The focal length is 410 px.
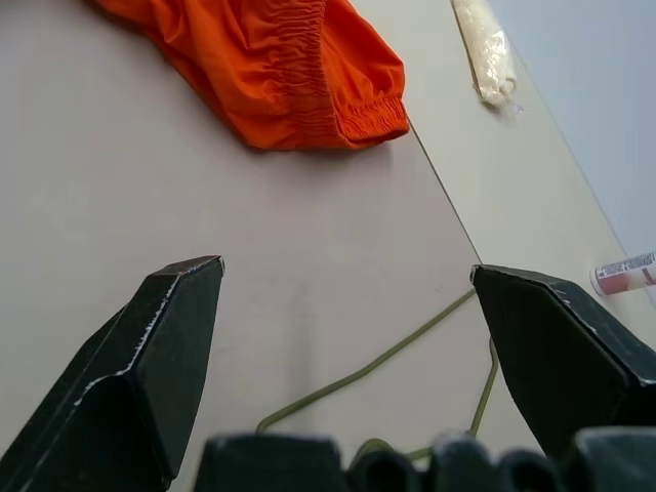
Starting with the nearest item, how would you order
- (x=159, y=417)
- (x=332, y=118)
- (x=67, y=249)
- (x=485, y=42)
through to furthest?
1. (x=159, y=417)
2. (x=67, y=249)
3. (x=332, y=118)
4. (x=485, y=42)

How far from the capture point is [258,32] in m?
0.212

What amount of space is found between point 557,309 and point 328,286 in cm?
17.6

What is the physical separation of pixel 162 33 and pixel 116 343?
8.03 inches

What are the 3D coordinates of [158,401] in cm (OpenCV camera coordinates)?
(-2.5, 2.4, 6.2)

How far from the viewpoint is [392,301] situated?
26.7 centimetres

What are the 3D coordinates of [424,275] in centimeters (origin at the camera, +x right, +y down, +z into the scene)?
(7.6, 2.3, 29.9)

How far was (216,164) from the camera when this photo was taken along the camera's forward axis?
22.7 cm

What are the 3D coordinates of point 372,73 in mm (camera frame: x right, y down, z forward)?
(38, -131, 310)

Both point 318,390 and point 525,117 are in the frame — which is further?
point 525,117

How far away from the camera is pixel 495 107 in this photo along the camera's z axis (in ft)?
1.645

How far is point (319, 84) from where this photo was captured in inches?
8.68

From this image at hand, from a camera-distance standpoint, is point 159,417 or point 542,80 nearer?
point 159,417

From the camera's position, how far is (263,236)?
0.227 m

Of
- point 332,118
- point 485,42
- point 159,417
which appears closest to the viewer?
point 159,417

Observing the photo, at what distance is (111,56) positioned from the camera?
21.2cm

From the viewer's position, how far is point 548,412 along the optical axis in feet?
0.241

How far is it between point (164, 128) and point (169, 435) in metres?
0.186

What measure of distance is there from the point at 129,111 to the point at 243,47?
68 millimetres

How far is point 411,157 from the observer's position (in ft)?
1.142

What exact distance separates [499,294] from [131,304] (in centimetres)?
7.4

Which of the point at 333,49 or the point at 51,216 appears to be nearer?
the point at 51,216

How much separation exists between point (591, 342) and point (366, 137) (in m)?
0.237
